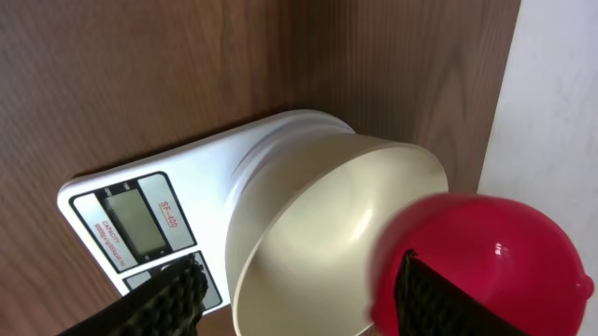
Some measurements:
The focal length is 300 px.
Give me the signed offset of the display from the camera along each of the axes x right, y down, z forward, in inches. (-4.3, 0.9, 7.4)
